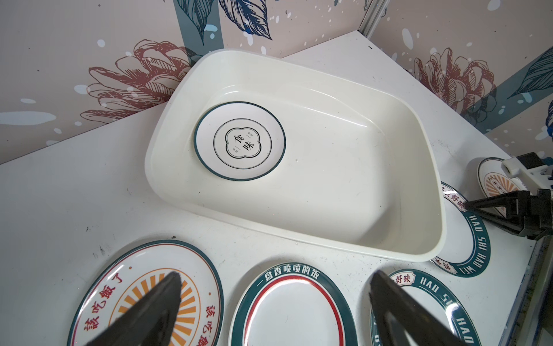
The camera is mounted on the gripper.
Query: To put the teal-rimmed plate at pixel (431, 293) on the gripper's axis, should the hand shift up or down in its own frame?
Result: down
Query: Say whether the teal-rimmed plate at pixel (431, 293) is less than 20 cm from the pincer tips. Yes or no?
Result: no
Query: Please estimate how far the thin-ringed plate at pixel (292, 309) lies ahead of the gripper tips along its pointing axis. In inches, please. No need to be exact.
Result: 4
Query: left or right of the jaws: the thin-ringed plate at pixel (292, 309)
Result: right
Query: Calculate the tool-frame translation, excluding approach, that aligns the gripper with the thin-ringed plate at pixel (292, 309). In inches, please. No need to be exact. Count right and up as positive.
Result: (1, -9)
